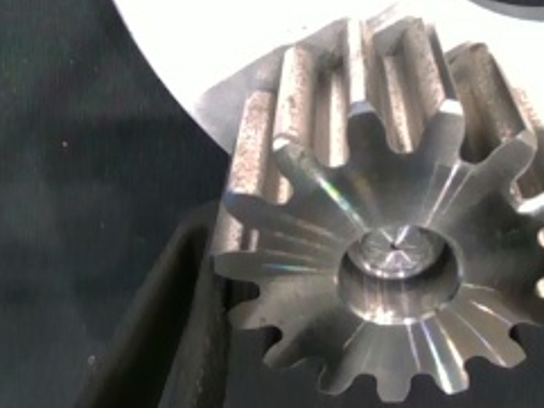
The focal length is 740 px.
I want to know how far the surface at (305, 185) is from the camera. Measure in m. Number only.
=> 0.092
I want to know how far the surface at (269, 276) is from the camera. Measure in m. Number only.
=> 0.100
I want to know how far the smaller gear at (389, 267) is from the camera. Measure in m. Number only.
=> 0.106
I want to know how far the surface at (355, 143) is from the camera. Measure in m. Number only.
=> 0.089
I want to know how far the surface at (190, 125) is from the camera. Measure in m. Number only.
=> 0.131
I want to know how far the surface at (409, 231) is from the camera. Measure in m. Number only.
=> 0.102
